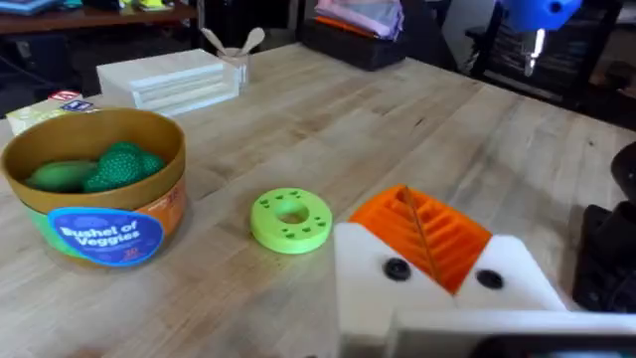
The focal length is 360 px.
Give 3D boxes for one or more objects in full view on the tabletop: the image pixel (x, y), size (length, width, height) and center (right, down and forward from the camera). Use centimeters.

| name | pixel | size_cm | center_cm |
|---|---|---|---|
| green ring | [283, 220] | [8.3, 8.2, 2.2] | [-3.0, 4.7, 39.2] |

